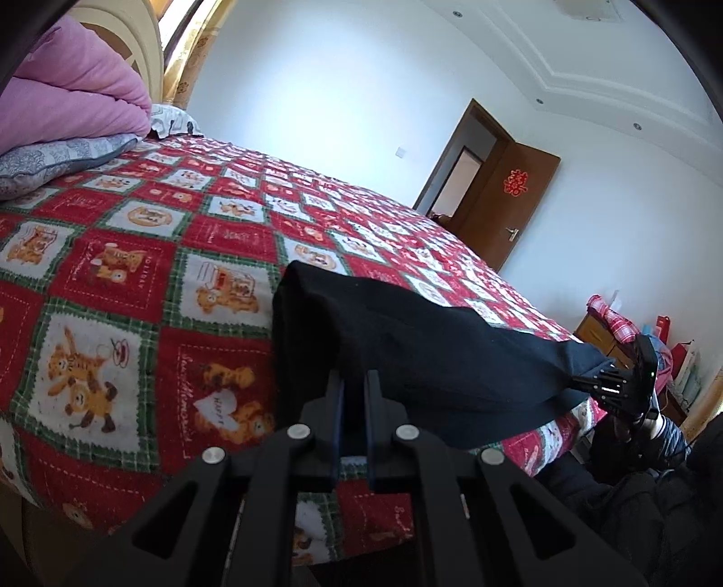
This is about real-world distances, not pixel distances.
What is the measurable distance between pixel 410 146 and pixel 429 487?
288.6 cm

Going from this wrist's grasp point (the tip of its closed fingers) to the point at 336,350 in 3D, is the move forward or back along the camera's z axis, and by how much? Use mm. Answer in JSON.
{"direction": "forward", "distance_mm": 22}

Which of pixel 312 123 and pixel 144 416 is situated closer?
pixel 144 416

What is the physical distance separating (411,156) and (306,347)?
2814mm

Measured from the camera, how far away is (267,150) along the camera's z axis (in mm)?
1981

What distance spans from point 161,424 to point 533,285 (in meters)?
2.955

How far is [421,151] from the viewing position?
95.39 inches

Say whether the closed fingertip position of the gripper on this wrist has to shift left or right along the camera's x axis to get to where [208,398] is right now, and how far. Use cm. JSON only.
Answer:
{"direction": "left", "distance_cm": 7.9}

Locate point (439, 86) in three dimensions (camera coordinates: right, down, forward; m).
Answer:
(0.859, -2.193, 1.986)

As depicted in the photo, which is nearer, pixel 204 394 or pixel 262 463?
pixel 262 463

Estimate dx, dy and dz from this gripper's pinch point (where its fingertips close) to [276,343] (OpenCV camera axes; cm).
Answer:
(-5.0, -1.1, 4.4)

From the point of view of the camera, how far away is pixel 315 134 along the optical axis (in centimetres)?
203.1

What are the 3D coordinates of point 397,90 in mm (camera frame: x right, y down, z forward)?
(413, -2006, 1949)

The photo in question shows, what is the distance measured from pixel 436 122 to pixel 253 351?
2966 millimetres

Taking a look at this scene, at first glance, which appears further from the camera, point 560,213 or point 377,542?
point 560,213

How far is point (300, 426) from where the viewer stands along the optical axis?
7.8 centimetres

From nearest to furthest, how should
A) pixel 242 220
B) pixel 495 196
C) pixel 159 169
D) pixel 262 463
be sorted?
1. pixel 262 463
2. pixel 242 220
3. pixel 159 169
4. pixel 495 196

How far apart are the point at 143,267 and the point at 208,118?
2.305 meters

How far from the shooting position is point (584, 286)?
184.1 centimetres

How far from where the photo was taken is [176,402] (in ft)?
0.388

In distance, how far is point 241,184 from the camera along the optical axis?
19.05 inches

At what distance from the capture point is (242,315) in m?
0.184

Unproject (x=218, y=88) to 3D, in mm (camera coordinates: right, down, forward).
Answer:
(-1069, -1744, 1470)

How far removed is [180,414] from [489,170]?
3717 mm

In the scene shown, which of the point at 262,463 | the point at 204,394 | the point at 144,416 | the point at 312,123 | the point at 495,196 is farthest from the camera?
the point at 495,196

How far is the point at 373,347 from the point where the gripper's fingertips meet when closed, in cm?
4.9

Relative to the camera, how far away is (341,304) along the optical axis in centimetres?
19.0
